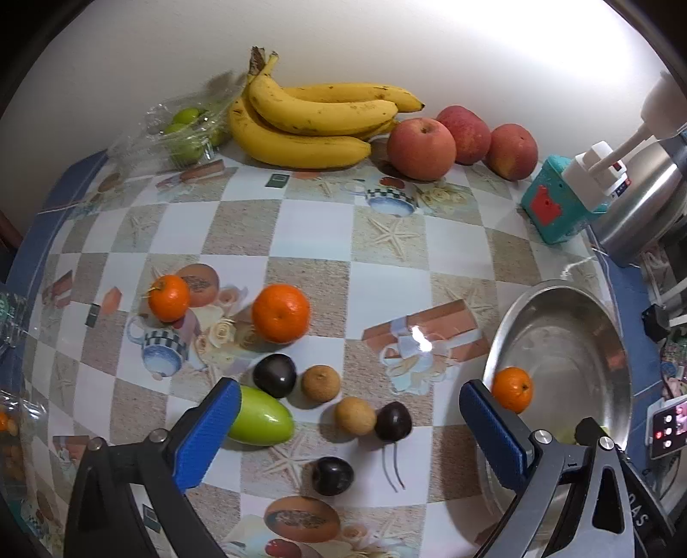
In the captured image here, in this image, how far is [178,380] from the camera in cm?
16.7

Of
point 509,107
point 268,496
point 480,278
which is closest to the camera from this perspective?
point 268,496

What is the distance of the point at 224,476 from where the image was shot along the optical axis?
0.143m

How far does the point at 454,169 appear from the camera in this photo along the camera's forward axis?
0.905 feet

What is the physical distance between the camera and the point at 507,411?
7.9cm

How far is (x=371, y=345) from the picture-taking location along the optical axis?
188 millimetres

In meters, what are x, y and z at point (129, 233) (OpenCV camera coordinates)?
(-0.242, -0.076, 0.210)

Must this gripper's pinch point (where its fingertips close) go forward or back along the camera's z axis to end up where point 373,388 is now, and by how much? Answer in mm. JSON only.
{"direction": "forward", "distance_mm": 47}

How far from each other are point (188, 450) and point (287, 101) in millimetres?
285

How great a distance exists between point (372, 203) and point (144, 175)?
31.3cm

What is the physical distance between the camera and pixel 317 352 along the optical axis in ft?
0.604

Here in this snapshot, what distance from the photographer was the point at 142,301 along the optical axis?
7.37 inches

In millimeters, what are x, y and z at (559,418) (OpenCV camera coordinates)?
(199, 109, 170)

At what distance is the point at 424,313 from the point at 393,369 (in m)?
0.051

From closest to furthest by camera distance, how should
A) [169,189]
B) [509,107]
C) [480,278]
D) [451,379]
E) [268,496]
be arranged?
[268,496] → [451,379] → [480,278] → [169,189] → [509,107]

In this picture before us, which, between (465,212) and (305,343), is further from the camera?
(465,212)

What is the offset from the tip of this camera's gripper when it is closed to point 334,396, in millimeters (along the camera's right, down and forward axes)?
(-8, 24, 28)

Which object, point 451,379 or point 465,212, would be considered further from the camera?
point 465,212

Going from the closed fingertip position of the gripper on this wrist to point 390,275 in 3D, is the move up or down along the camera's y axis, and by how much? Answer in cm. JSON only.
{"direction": "up", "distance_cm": 5.6}

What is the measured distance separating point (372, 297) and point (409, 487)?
0.146m

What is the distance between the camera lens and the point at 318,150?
230mm

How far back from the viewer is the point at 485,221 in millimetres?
243

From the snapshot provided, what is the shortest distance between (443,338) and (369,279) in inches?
2.92

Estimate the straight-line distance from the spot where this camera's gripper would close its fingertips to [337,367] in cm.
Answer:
5.2

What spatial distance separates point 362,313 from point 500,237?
17.2cm

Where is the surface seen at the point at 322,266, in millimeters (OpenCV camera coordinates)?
(-20, -29, 208)

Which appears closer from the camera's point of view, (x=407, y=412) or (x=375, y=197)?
(x=407, y=412)
